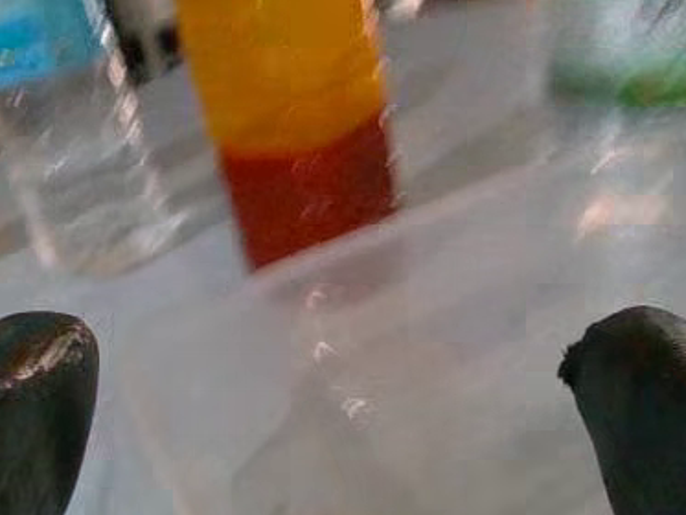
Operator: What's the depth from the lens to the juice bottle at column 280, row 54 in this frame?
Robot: 9.2 inches
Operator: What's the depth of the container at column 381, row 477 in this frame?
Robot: 7.1 inches
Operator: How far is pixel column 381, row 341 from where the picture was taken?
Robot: 9.2 inches
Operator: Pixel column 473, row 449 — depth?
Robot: 7.2 inches
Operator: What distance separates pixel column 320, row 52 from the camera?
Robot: 9.3 inches
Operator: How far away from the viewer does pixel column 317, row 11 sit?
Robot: 9.1 inches
